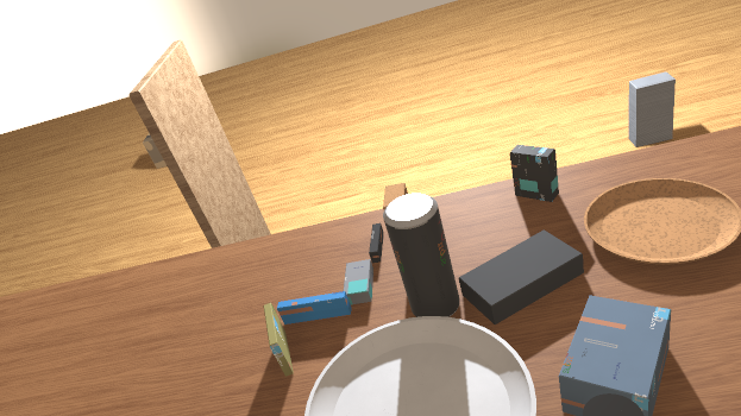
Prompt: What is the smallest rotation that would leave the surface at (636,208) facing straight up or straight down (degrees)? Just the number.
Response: 0

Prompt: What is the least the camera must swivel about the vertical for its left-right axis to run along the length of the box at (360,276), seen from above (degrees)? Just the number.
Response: 88

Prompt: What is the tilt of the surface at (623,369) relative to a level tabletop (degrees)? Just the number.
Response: 0

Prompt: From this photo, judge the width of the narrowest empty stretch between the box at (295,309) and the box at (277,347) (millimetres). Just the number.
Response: 13

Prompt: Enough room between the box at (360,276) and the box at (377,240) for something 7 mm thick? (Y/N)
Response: Y.

